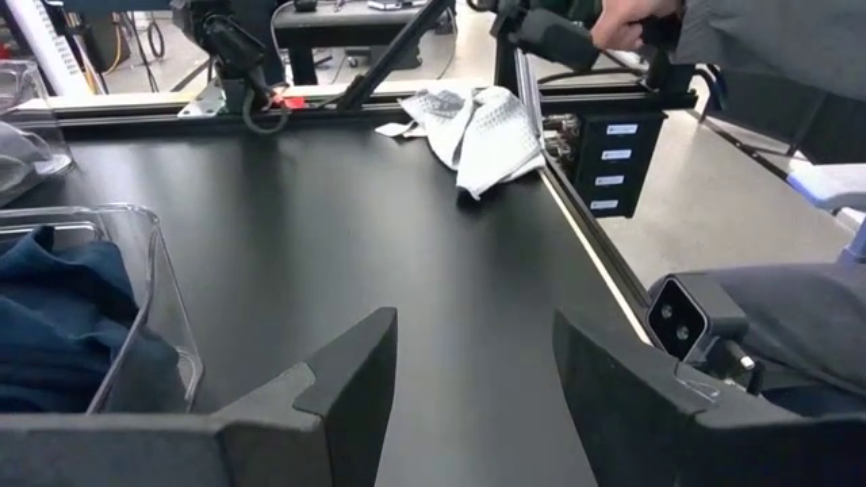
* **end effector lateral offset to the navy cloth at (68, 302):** 191 mm to the left
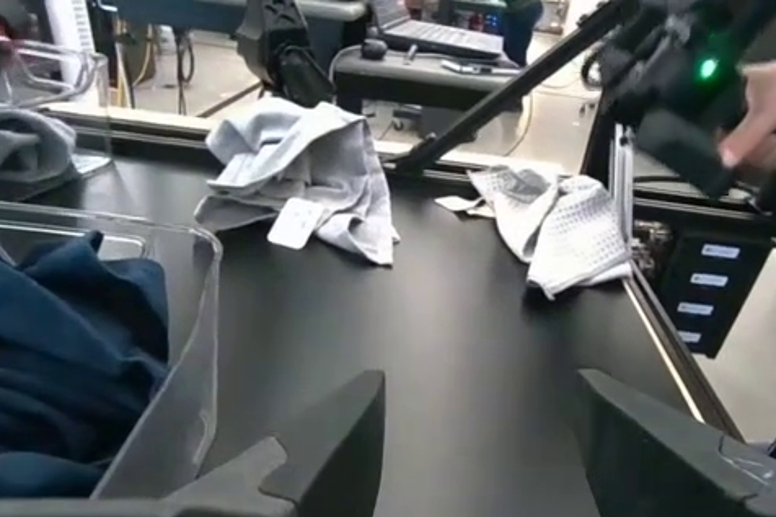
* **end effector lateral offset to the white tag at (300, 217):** 132 mm to the left
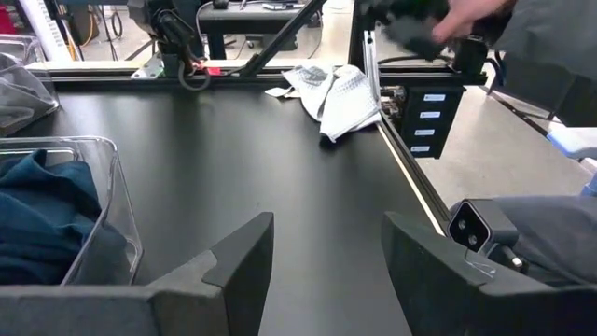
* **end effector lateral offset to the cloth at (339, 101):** 50 mm to the right
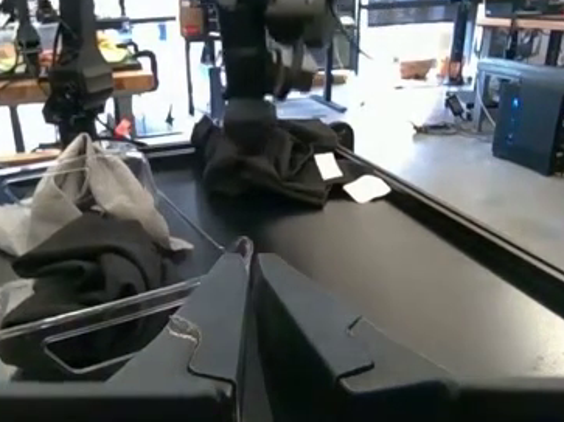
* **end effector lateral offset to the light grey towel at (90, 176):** 114 mm to the left
